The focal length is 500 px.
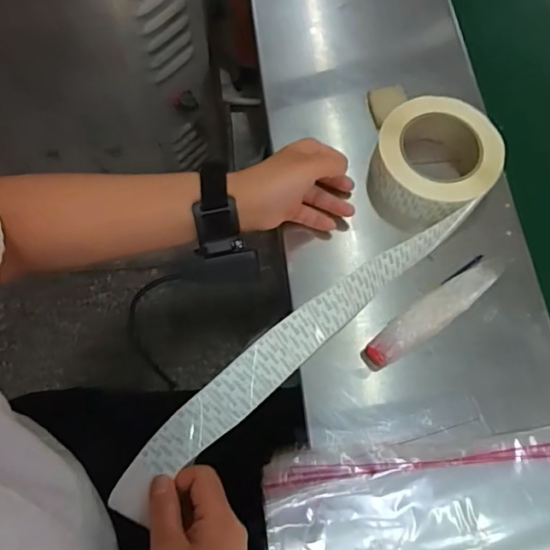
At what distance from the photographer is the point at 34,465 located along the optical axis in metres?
0.29

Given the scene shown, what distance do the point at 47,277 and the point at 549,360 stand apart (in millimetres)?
1075

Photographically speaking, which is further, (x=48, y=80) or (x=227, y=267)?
(x=227, y=267)

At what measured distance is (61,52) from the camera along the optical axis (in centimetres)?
69.2

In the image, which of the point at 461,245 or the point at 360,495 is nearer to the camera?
the point at 360,495

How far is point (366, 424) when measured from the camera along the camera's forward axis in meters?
0.43

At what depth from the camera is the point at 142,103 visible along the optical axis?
805 mm

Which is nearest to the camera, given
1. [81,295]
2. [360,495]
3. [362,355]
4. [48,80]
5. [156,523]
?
[156,523]

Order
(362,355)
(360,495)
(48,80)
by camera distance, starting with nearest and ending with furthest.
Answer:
(360,495)
(362,355)
(48,80)

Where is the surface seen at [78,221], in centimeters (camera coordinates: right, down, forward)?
(-14.7, -4.0, 37.8)

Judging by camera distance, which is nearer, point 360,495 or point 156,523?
point 156,523

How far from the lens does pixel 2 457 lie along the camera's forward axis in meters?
0.28

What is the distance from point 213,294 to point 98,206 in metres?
0.81

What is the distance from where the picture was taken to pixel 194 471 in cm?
35.1

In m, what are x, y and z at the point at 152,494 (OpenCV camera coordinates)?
(-0.085, 0.152, 0.345)

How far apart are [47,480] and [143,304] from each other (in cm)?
91.0

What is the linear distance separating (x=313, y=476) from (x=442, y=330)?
0.18 meters

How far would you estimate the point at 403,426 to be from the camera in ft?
1.42

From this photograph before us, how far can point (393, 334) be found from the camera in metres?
0.45

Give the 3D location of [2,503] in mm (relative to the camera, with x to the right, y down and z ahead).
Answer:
(-135, 113, 248)

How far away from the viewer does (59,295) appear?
3.887ft

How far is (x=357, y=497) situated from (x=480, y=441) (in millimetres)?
115

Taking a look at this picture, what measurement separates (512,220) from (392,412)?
0.772ft
